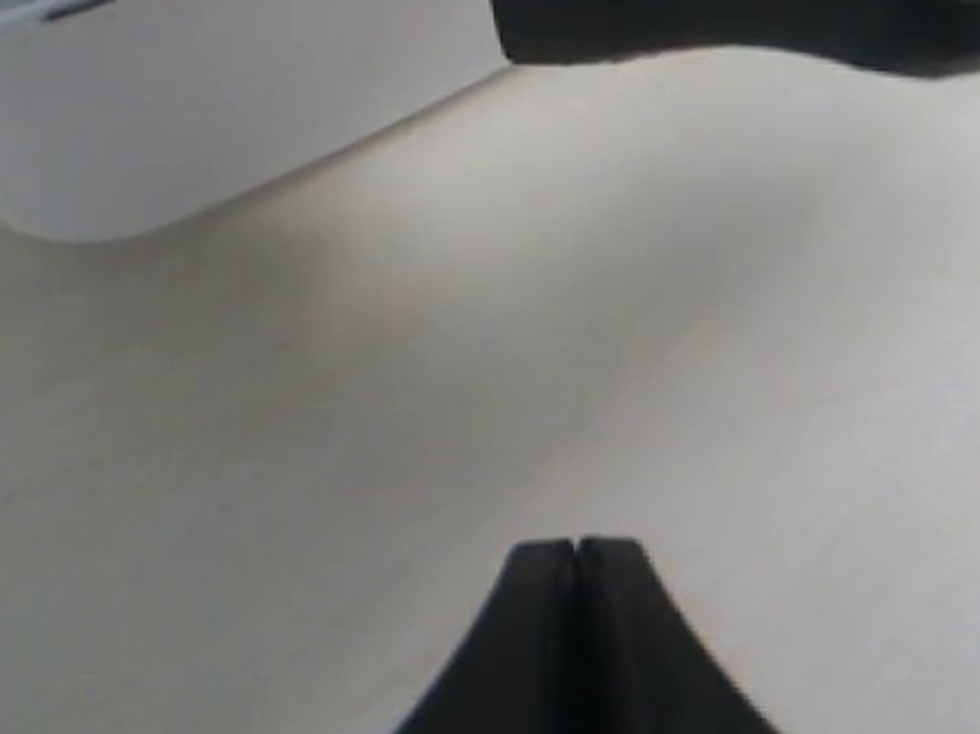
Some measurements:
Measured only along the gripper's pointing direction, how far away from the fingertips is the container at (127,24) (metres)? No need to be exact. Roughly 0.03 metres.
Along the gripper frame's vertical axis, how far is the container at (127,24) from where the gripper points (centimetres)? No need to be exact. Up: 6 centimetres.
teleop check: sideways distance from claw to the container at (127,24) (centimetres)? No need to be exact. Left: 5 centimetres.
